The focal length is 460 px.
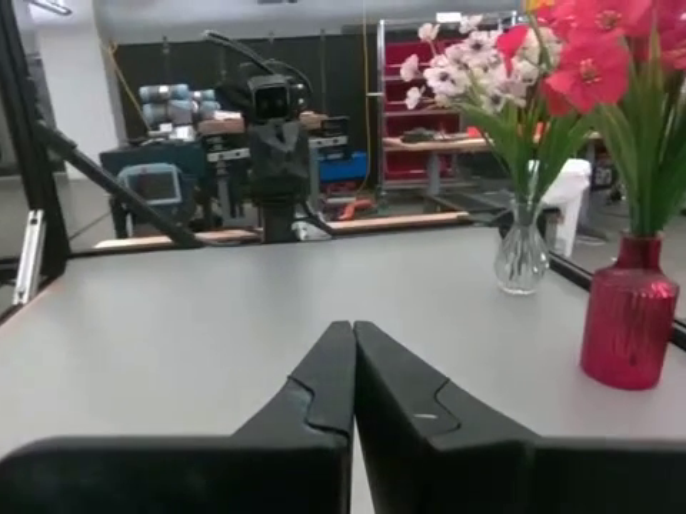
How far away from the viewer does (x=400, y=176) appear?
4.01 meters

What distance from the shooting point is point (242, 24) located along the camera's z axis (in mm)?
4261

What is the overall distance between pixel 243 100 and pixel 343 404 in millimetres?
584

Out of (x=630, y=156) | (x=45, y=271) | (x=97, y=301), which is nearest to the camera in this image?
(x=630, y=156)

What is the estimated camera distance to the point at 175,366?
43.8cm

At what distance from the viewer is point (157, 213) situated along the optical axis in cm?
71.0

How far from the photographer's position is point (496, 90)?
0.46 m

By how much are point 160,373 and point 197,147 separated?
2.38 m

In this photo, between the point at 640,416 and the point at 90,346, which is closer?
the point at 640,416

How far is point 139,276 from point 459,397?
672 millimetres

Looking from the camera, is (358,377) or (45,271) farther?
(45,271)

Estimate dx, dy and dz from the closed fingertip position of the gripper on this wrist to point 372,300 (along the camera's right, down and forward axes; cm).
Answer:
(3.2, 3.4, 45.8)

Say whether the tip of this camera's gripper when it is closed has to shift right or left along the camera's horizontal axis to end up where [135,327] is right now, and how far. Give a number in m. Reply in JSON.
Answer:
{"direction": "left", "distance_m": 0.244}

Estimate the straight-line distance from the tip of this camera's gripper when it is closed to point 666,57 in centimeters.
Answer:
29.3

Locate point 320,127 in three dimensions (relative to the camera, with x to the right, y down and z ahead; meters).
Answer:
(-0.032, -0.178, 0.636)

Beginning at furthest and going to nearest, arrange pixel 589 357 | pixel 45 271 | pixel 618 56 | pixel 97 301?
pixel 45 271 → pixel 97 301 → pixel 589 357 → pixel 618 56

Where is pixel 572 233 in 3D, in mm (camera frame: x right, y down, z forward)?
(1461, -151, 3054)

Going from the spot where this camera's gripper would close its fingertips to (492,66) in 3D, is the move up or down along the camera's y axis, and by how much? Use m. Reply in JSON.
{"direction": "up", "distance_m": 0.200}

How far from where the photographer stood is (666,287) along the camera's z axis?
0.37 meters

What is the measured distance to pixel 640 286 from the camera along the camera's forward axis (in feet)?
1.20

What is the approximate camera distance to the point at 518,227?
558 millimetres

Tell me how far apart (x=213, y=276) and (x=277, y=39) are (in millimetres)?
4172

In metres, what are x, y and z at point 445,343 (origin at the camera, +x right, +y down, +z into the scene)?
(0.101, 0.086, 0.468)

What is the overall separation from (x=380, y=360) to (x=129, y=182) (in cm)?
276.1

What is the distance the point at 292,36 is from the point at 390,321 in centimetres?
434.7

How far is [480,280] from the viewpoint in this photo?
2.016 feet

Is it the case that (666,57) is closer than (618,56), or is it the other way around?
(618,56)
